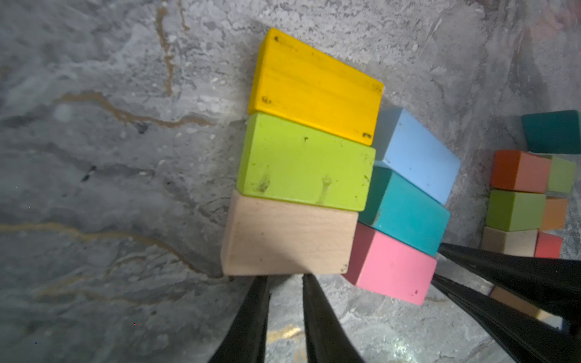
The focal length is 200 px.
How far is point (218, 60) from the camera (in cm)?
8.1
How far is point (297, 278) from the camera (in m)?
0.106
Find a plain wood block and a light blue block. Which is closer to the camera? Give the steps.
Plain wood block: at (281, 237), depth ~ 8.0 cm
Light blue block: at (412, 153), depth ~ 10.9 cm
Compare the depths: 8.0 < 10.9
Closer: plain wood block
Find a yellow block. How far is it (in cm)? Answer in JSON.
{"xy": [307, 88], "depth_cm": 7.7}
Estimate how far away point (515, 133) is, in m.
0.178
